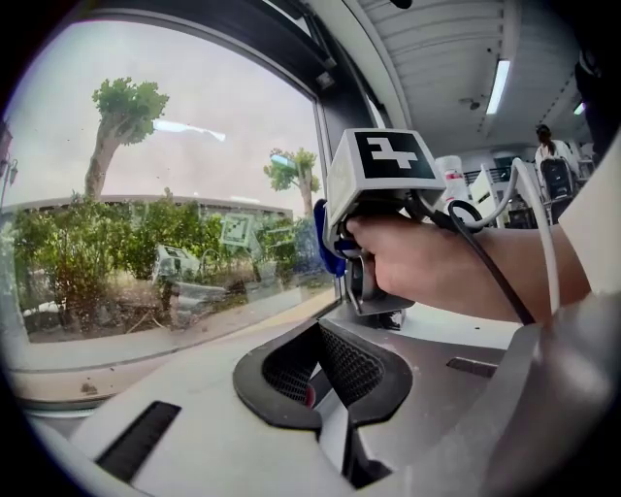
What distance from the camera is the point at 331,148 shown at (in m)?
0.314

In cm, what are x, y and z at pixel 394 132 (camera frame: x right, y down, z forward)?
(7.4, -10.3, 10.5)

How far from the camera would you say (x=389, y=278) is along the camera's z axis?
0.371 feet

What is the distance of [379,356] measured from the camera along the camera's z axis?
44 millimetres

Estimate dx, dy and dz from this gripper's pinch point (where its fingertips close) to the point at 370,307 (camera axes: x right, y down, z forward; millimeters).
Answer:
(50, 12, 30)

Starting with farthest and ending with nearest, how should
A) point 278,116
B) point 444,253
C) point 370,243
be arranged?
1. point 278,116
2. point 370,243
3. point 444,253

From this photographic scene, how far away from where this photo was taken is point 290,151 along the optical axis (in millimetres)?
278

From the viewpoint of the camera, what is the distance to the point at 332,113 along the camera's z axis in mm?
301

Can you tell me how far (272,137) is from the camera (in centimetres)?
24.7

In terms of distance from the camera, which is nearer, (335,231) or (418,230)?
(418,230)

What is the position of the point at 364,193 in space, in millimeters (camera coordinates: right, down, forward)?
(36, -37, 100)

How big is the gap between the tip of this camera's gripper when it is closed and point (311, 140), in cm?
37.7

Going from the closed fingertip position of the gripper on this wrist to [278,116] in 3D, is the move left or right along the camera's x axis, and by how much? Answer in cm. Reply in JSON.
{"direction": "left", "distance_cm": 8.5}

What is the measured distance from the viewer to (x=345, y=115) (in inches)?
11.10

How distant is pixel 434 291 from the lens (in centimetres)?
9.0

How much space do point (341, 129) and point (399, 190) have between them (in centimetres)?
30.8

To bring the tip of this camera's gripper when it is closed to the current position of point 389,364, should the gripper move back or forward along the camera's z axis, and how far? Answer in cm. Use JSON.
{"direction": "back", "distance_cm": 7.1}

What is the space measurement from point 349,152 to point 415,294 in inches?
4.93

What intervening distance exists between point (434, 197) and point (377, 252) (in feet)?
0.220

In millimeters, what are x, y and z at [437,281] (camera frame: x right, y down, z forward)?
(90, 27, 87)

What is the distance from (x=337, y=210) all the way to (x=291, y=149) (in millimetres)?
241

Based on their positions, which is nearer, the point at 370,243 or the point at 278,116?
the point at 370,243

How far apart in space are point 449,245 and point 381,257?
0.177 ft

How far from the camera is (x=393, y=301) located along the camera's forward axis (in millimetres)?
136

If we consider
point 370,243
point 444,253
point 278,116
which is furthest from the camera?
point 278,116

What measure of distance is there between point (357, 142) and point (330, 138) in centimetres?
27.3
